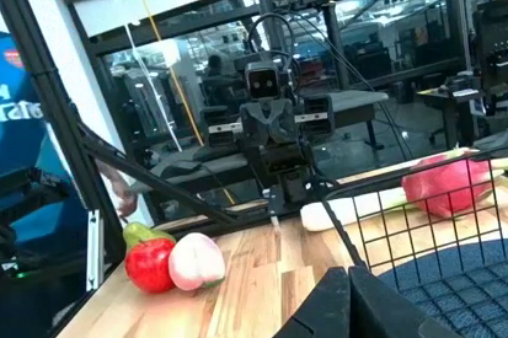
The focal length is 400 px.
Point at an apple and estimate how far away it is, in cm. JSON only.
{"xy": [146, 257], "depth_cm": 56.5}
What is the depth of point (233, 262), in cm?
62.6
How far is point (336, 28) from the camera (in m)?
3.472
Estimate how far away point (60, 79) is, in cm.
67.0
